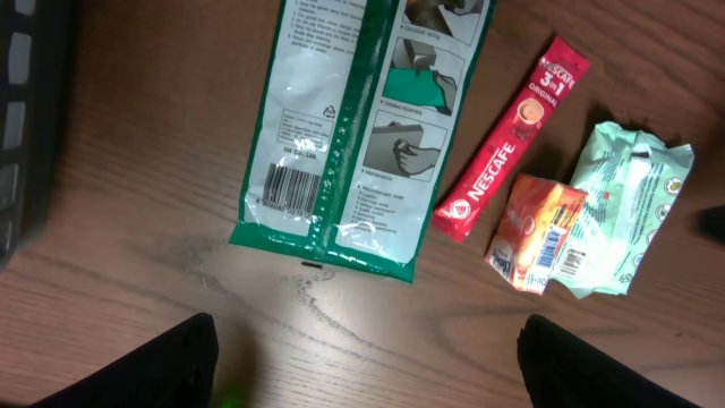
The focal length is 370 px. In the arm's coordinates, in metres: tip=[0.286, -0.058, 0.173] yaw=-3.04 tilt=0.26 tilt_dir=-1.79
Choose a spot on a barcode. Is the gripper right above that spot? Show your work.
Barcode: at (290, 183)
Spot straight below the gripper: (344, 202)
Offset right in the picture ≈ -0.037 m
Offset up in the picture ≈ 0.014 m
Picture right, in the arm's axes = (cos(yaw), sin(yaw)) = (cos(-3.04), sin(-3.04)) = (-0.995, -0.101)
Picture up, in the arm's axes = (-sin(yaw), cos(yaw)) = (0.101, -0.995)
Move = offset right * picture right + offset up * picture up = -0.037 * (-0.995, -0.101) + 0.014 * (0.101, -0.995) = (0.038, -0.010) m
Goal = tip + move = (0.286, -0.058) + (0.038, -0.010) = (0.324, -0.068) m
Length of the move = sqrt(0.038^2 + (-0.010)^2) = 0.039 m
Lined up (within 0.02 m)? 0.039 >= 0.02, so no
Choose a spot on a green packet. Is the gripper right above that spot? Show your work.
Green packet: at (374, 61)
Spot straight below the gripper: (344, 202)
Offset right in the picture ≈ 0.020 m
Offset up in the picture ≈ 0.093 m
Picture right, in the arm's axes = (cos(yaw), sin(yaw)) = (cos(-3.04), sin(-3.04)) = (-0.995, -0.101)
Picture up, in the arm's axes = (-sin(yaw), cos(yaw)) = (0.101, -0.995)
Move = offset right * picture right + offset up * picture up = 0.020 * (-0.995, -0.101) + 0.093 * (0.101, -0.995) = (-0.011, -0.095) m
Goal = tip + move = (0.286, -0.058) + (-0.011, -0.095) = (0.275, -0.153) m
Length of the move = sqrt((-0.011)^2 + (-0.095)^2) = 0.096 m
Lined up (within 0.02 m)? 0.096 >= 0.02, so no
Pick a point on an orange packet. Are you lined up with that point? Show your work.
Orange packet: at (545, 204)
Spot straight below the gripper: (344, 202)
Offset right in the picture ≈ 0.126 m
Offset up in the picture ≈ 0.005 m
Picture right, in the arm's axes = (cos(yaw), sin(yaw)) = (cos(-3.04), sin(-3.04)) = (-0.995, -0.101)
Picture up, in the arm's axes = (-sin(yaw), cos(yaw)) = (0.101, -0.995)
Move = offset right * picture right + offset up * picture up = 0.126 * (-0.995, -0.101) + 0.005 * (0.101, -0.995) = (-0.125, -0.018) m
Goal = tip + move = (0.286, -0.058) + (-0.125, -0.018) = (0.161, -0.076) m
Length of the move = sqrt((-0.125)^2 + (-0.018)^2) = 0.126 m
Lined up (within 0.02 m)? 0.126 >= 0.02, so no
